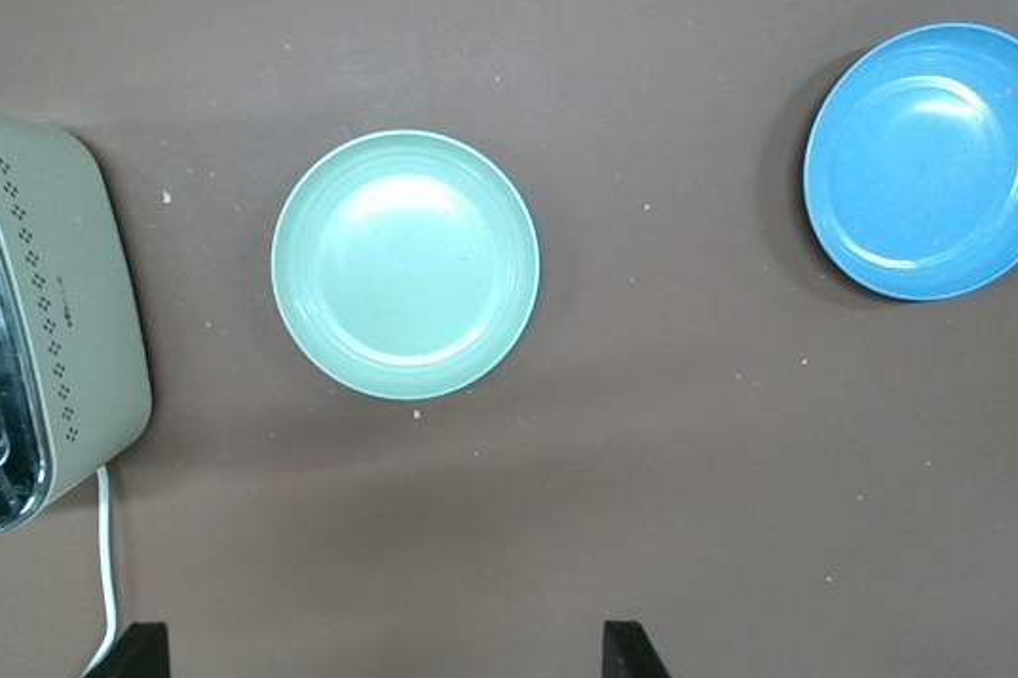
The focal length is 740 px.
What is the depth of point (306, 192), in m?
0.538
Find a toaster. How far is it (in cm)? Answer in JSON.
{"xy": [4, 190], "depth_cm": 40.7}
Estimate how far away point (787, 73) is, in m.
0.545
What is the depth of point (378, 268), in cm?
56.2
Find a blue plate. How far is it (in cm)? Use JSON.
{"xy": [920, 200], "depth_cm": 55.4}
